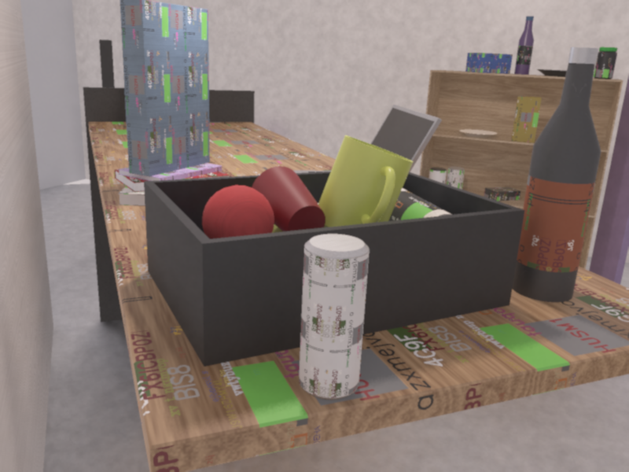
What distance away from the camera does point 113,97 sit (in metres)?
2.175

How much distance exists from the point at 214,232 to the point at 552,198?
396 mm

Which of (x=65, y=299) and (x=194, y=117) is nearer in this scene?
(x=194, y=117)

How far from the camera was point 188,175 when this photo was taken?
3.672 feet

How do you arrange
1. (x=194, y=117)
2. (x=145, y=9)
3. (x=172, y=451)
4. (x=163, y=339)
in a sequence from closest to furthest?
(x=172, y=451)
(x=163, y=339)
(x=145, y=9)
(x=194, y=117)

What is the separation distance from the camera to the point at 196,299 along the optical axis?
1.737ft

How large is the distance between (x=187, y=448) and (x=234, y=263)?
6.32 inches

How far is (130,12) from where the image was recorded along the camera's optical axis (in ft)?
3.249

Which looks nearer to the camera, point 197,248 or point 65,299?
point 197,248

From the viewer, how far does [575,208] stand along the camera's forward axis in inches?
26.60

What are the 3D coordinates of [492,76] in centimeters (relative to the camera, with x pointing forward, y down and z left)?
(255.2, -71.0, -79.4)

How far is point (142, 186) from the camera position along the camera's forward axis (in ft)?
3.510

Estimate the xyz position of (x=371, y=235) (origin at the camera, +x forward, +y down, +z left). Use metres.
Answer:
(0.572, 0.000, -0.057)

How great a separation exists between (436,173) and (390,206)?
6.453 ft

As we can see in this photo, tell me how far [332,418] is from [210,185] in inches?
14.84

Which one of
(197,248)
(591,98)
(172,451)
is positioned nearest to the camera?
(172,451)

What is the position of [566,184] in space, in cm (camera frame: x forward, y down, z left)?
(66.7, -6.0, -29.4)

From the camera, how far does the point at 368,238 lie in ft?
1.876

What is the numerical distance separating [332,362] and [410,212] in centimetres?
29.5

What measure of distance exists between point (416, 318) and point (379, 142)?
771mm

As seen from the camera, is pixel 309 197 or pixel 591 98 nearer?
pixel 309 197

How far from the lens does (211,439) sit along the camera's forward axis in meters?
0.437

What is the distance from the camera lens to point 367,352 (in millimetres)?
569
